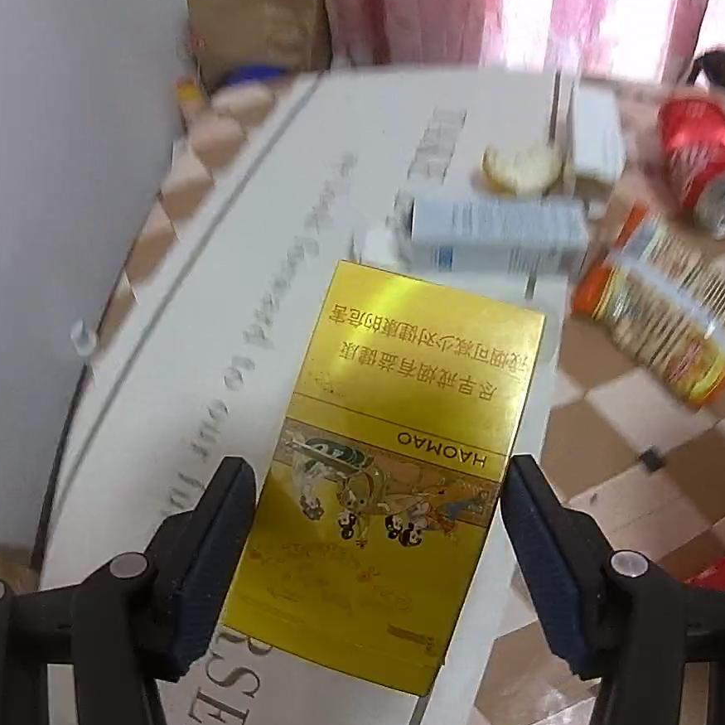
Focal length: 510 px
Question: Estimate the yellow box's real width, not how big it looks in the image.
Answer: approx. 5.1 centimetres

